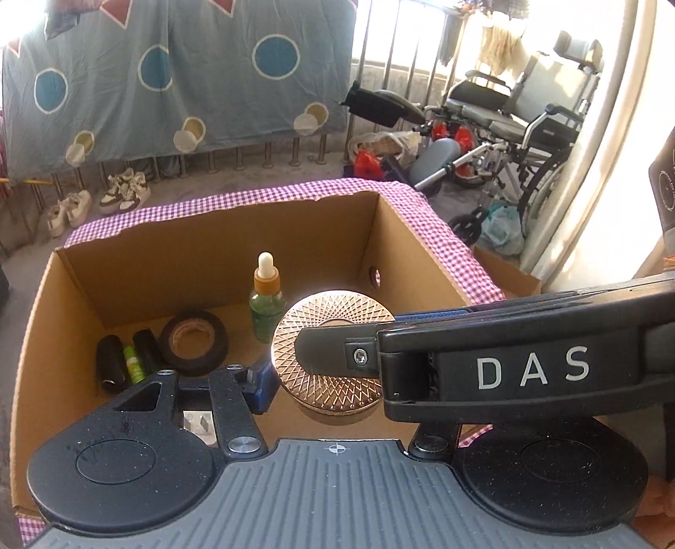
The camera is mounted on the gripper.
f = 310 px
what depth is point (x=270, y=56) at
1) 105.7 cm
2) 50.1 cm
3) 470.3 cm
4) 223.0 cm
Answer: 1)
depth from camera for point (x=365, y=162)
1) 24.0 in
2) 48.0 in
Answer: 2)
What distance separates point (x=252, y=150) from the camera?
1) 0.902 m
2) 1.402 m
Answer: 2)
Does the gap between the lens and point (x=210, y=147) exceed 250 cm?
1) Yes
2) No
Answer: 2)
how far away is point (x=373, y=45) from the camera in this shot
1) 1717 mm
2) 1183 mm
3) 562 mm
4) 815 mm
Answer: 2)
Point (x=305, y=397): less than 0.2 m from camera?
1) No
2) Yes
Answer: 2)
